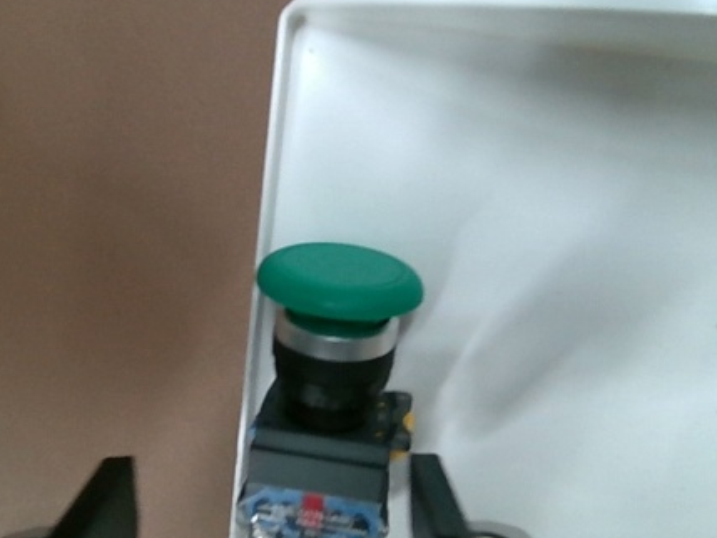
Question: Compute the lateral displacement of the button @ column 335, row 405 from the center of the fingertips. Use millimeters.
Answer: 16 millimeters to the right

